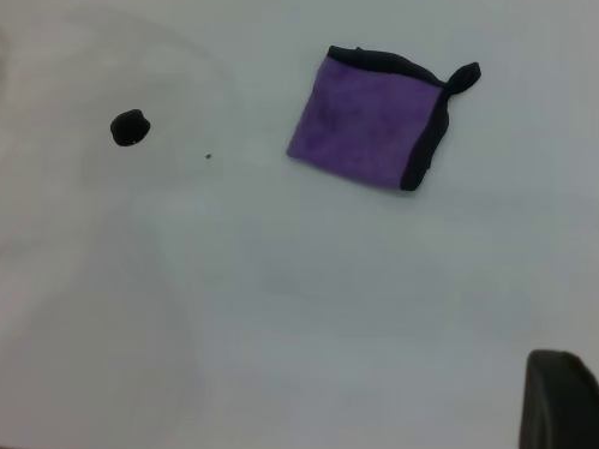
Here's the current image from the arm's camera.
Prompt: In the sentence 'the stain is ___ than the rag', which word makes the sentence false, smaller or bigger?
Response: Bigger.

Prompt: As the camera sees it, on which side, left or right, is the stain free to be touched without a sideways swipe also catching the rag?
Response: Left.

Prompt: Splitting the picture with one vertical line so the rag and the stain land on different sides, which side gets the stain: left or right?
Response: Left.

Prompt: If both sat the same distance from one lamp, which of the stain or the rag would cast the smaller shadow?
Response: The stain.

